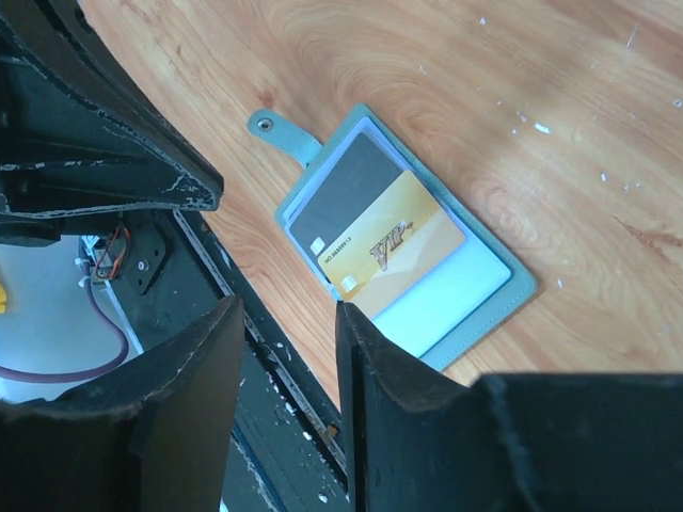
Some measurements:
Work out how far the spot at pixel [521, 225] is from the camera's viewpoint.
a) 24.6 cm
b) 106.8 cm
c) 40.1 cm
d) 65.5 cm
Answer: a
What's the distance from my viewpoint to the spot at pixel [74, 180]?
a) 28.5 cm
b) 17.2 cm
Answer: b
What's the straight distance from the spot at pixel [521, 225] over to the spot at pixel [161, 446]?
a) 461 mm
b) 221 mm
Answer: b
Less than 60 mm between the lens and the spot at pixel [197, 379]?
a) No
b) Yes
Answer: a
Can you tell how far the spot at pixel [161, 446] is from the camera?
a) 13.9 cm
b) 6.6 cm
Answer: b
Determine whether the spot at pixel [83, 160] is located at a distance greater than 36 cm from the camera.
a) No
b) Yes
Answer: a
